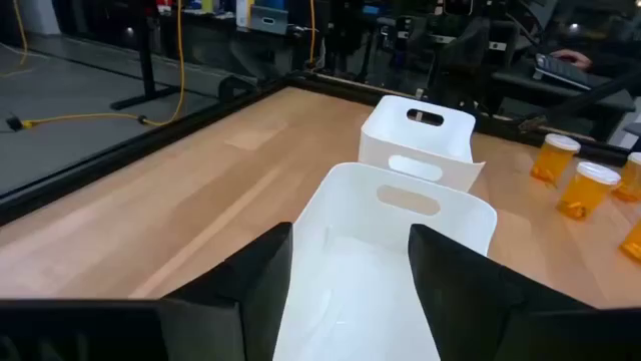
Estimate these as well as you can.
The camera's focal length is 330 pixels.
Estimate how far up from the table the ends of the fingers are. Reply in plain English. The tips are 14.4 centimetres up.
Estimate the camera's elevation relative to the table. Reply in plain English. The camera is at 21.5 centimetres.
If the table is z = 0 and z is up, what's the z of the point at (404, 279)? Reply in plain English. It's 0.0 centimetres up.
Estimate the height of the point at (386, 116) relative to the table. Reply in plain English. Its height is 5.6 centimetres.
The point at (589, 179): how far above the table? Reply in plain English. It's 5.8 centimetres up.
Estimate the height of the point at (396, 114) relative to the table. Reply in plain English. Its height is 5.9 centimetres.
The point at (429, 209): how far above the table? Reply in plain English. It's 5.9 centimetres up.
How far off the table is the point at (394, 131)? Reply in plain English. It's 3.3 centimetres up.
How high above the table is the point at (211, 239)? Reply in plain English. Its height is 0.0 centimetres.
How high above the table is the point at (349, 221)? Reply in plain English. It's 2.3 centimetres up.
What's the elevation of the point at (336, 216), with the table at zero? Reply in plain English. Its height is 3.1 centimetres.
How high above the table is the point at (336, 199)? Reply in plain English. It's 5.2 centimetres up.
